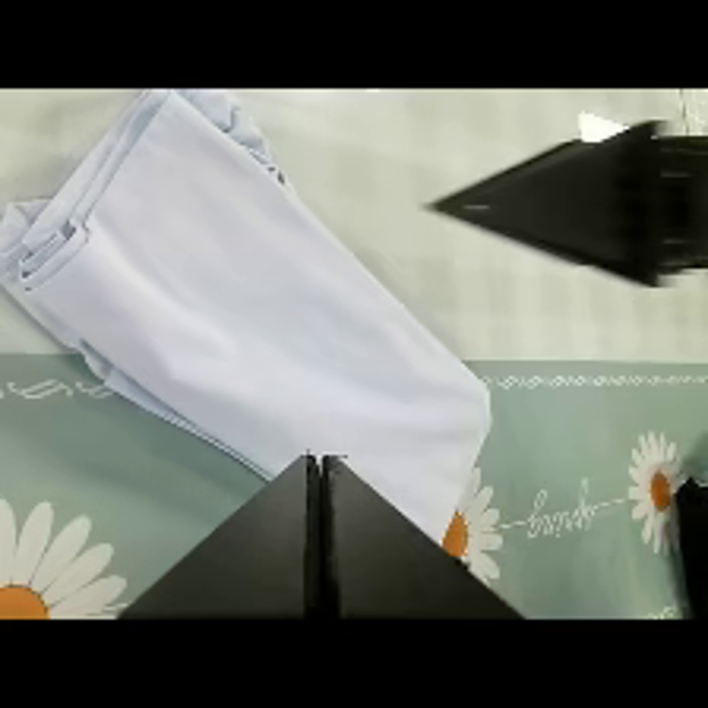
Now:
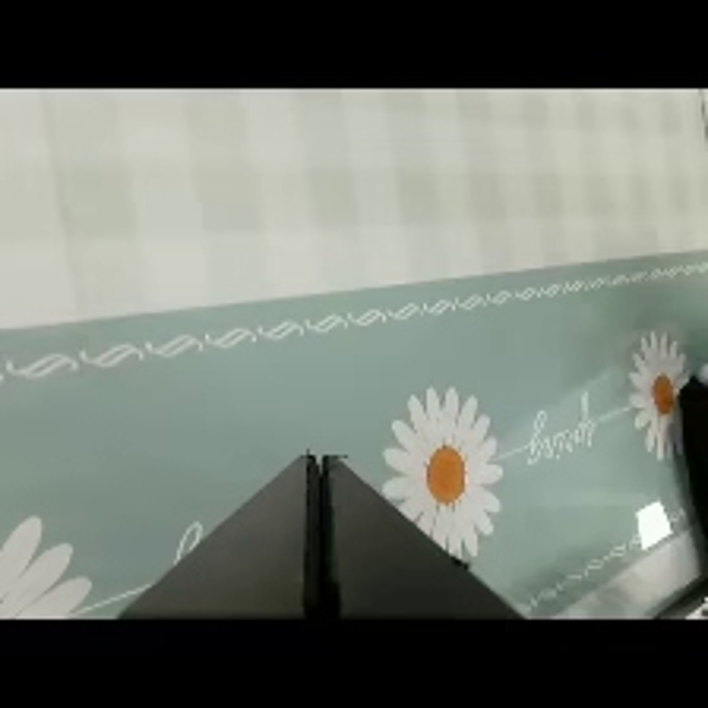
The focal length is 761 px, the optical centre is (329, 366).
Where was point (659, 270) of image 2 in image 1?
[658, 377]
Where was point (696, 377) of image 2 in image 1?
[695, 480]
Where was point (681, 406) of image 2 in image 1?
[678, 505]
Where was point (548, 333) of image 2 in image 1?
[551, 419]
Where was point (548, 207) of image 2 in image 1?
[556, 307]
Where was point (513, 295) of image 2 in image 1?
[520, 381]
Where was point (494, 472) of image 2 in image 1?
[495, 540]
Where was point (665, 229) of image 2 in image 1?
[665, 339]
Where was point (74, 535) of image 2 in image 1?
[119, 536]
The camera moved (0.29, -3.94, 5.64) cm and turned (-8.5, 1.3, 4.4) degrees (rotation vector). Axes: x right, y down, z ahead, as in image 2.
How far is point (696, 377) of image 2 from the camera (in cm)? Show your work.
Match in image 1: (695, 480)
Lens distortion: small
Without the rotation = (695, 480) rotated by (8.5, -1.3, -4.4) degrees = (674, 339)
Shift in y = 339 - 377 = -38 px
Pixels from centre = 339 - 366 = -27 px
Depth = (focal length × move down - pixels from centre × move ahead) / shift = (761 × (-3.94) - (-27) × 5.64) / (-38) = (-2998.34 - (-152.28)) / (-38) = -2846.06 / (-38) = 74.9 cm
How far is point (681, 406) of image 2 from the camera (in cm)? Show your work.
Match in image 1: (678, 505)
Lens distortion: small
Without the rotation = (678, 505) rotated by (8.5, -1.3, -4.4) degrees = (658, 364)
Shift in y = 364 - 406 = -42 px
Pixels from centre = 364 - 366 = -2 px
Depth = (focal length × move down - pixels from centre × move ahead) / shift = (761 × (-3.94) - (-2) × 5.64) / (-42) = (-2998.34 - (-11.28)) / (-42) = -2987.06 / (-42) = 71.1 cm
